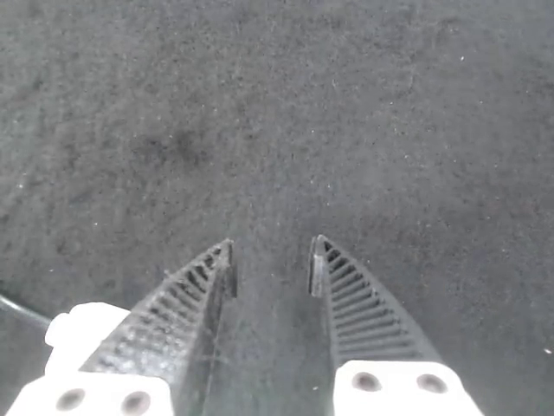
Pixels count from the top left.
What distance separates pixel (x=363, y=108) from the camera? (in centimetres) around 16.6cm
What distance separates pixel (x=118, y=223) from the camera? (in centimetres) around 16.5cm
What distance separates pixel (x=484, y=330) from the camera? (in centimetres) around 14.5cm
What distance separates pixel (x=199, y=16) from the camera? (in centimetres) around 18.1cm
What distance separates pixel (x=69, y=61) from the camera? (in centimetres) around 18.1cm
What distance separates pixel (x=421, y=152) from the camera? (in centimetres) around 16.1cm
